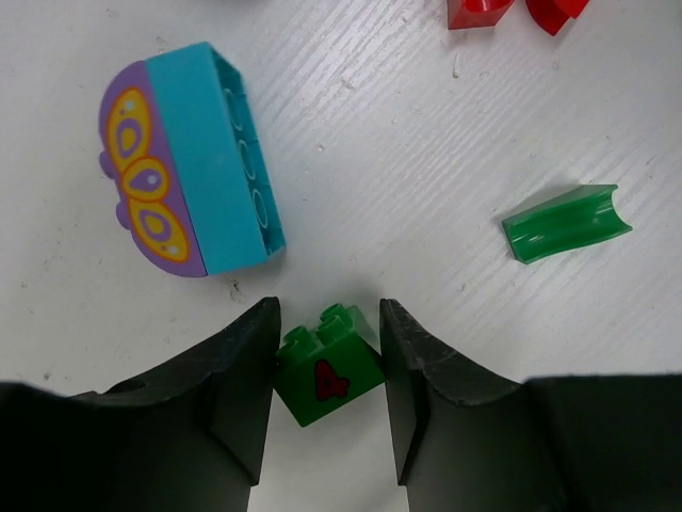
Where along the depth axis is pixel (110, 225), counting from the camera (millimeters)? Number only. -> 156
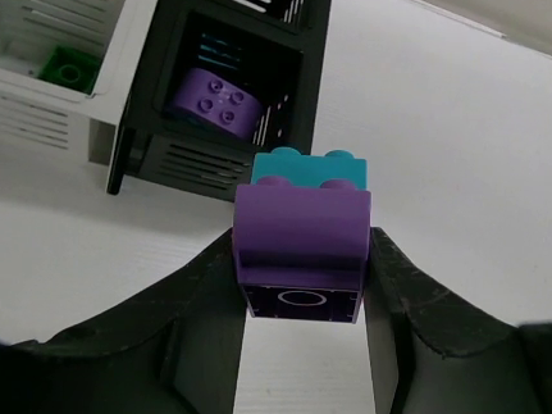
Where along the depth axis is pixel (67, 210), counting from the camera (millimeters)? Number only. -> 372
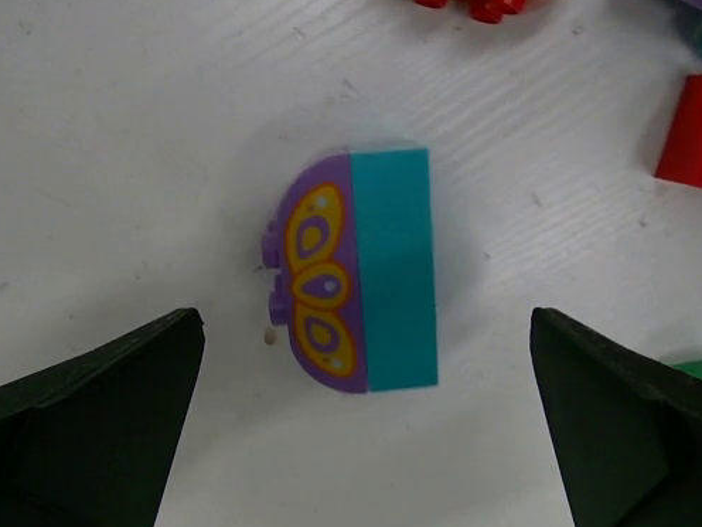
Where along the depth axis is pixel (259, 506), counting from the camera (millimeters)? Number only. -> 193
